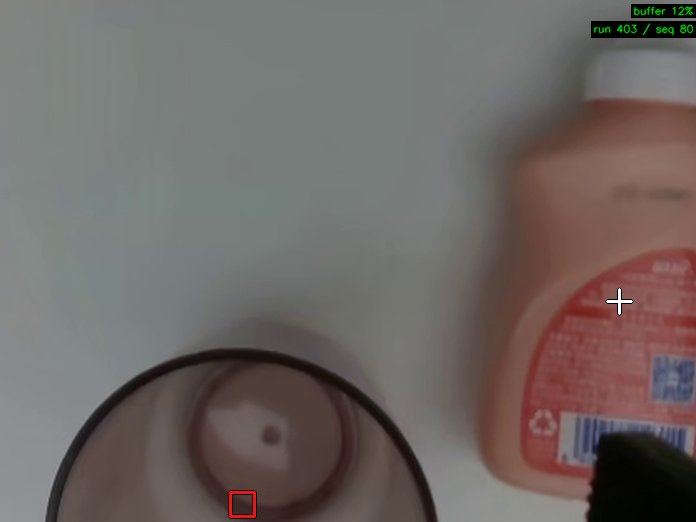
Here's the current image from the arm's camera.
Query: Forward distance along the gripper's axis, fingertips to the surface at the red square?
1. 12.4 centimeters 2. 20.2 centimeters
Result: 1
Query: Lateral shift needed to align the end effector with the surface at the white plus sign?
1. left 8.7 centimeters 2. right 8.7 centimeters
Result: 2
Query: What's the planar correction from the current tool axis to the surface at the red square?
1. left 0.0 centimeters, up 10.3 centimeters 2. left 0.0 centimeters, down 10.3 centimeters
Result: 2
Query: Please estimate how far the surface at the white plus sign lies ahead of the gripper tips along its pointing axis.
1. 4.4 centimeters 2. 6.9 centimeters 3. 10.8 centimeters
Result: 3
